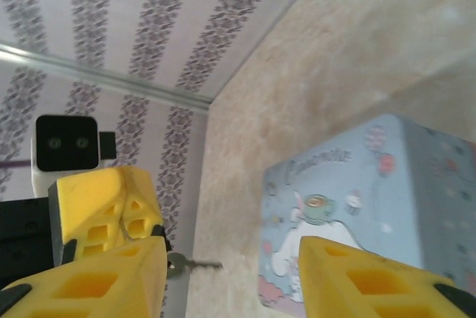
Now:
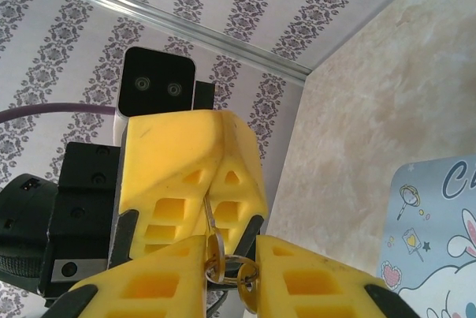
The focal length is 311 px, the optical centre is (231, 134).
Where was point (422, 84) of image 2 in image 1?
[285, 106]
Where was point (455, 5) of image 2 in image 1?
[297, 48]
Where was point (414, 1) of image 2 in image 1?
[274, 42]
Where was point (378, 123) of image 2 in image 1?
[262, 139]
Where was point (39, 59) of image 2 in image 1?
out of view
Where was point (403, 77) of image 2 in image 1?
[274, 102]
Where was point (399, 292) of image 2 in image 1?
[270, 256]
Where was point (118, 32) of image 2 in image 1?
[18, 83]
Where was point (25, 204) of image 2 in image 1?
moved
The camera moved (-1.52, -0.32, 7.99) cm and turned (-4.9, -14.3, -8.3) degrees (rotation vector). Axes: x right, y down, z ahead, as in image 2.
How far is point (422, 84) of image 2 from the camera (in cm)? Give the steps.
Same point in image 1: (285, 106)
Lens distortion: small
Corrected for the turn = (285, 106) rotated by (4.9, 14.3, 8.3) degrees = (377, 90)
Shift in x = 377 − 422 = -45 px
Pixels from centre = 377 − 231 = 146 px
Depth = (focal length × move right − pixels from centre × move ahead) / shift = (311 × (-1.52) − 146 × 7.99) / (-45) = (-472.72 − 1166.54) / (-45) = -1639.26 / (-45) = 36.4 cm
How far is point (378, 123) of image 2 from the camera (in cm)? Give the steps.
Same point in image 1: (262, 139)
Lens distortion: small
Corrected for the turn = (262, 139) rotated by (4.9, 14.3, 8.3) degrees = (345, 122)
Shift in x = 345 − 378 = -33 px
Pixels from centre = 345 − 231 = 114 px
Depth = (focal length × move right − pixels from centre × move ahead) / shift = (311 × (-1.52) − 114 × 7.99) / (-33) = (-472.72 − 910.86) / (-33) = -1383.58 / (-33) = 41.9 cm
